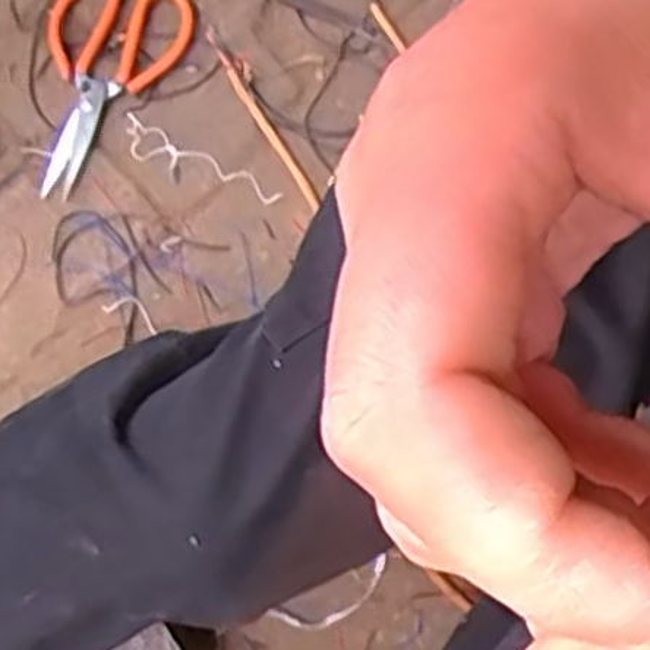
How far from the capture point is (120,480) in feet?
1.448

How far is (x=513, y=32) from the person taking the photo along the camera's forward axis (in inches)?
4.91

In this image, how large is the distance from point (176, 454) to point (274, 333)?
65 millimetres

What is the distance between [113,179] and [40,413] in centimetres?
29.4

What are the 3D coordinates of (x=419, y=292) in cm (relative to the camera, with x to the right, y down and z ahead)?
(1.0, -0.4, 11.2)

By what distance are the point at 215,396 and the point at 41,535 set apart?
0.327 feet

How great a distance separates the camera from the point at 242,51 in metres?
0.794

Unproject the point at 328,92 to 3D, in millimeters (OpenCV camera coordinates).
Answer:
(3, -177, 780)

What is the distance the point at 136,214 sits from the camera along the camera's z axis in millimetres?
762

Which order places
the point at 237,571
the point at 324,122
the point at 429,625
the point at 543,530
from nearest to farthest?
the point at 543,530, the point at 237,571, the point at 429,625, the point at 324,122

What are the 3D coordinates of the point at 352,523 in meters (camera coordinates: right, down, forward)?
(0.012, 0.084, 0.451)

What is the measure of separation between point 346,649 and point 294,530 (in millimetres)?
293

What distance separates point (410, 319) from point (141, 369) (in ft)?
1.309

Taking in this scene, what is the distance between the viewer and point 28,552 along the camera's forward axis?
0.467 m

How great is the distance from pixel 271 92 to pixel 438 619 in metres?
0.399

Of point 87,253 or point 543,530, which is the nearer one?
point 543,530

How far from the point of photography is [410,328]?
110 mm

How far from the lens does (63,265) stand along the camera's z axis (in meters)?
0.759

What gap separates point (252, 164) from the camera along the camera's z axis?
0.770m

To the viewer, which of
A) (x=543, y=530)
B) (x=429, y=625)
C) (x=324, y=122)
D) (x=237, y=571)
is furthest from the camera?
(x=324, y=122)

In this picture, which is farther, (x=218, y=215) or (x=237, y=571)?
(x=218, y=215)

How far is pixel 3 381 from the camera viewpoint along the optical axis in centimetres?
73.8

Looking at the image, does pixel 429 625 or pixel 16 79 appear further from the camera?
pixel 16 79
